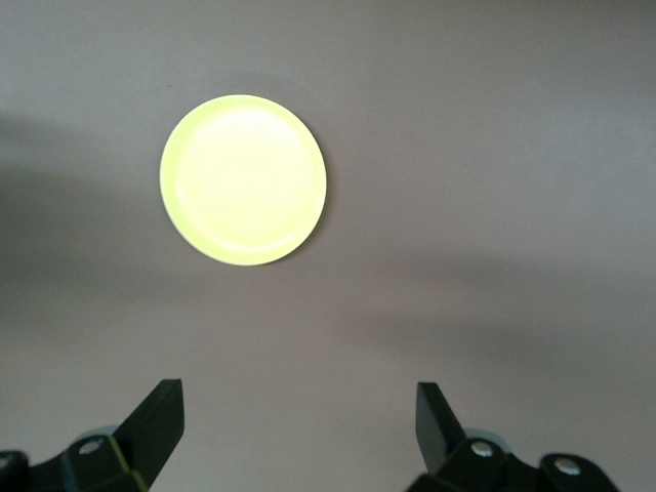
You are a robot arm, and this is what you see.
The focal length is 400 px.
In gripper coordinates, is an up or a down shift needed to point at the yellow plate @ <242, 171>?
up
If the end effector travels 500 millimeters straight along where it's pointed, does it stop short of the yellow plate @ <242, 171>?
no
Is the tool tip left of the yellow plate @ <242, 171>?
no
